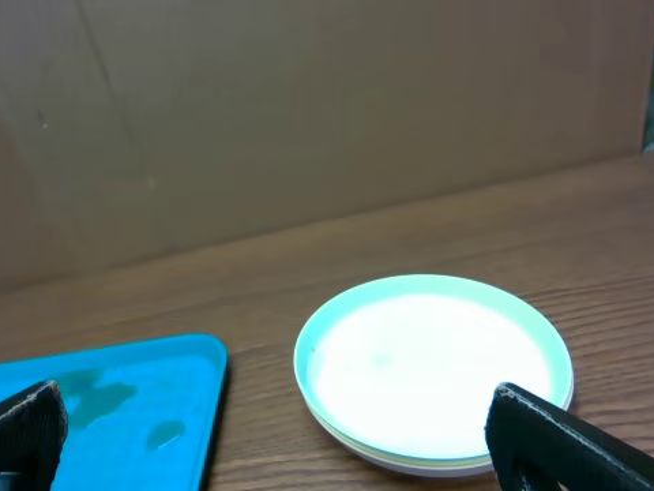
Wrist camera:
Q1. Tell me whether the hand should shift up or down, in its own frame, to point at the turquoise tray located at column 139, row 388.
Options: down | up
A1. down

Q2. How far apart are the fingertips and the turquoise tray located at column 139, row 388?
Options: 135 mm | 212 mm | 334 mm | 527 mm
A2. 334 mm

